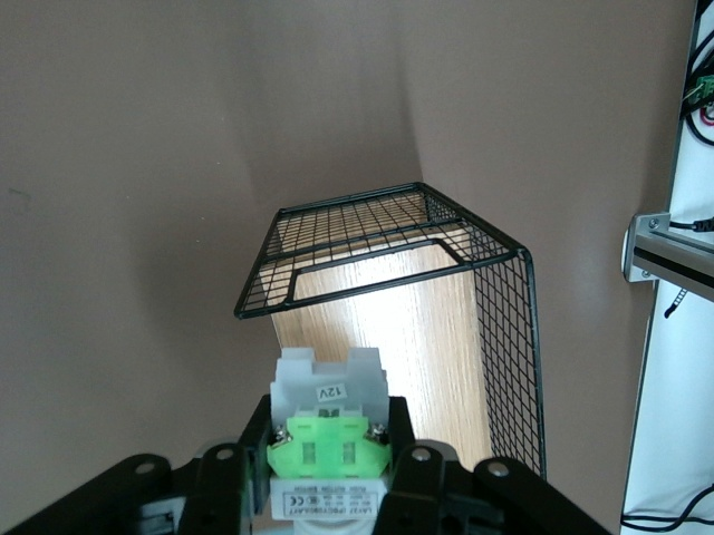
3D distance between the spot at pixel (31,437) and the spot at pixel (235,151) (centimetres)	43
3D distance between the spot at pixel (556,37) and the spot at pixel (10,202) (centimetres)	57
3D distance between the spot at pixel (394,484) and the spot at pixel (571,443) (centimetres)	60
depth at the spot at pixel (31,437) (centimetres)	52
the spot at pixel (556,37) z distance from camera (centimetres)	42
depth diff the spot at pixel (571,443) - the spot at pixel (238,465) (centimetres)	48
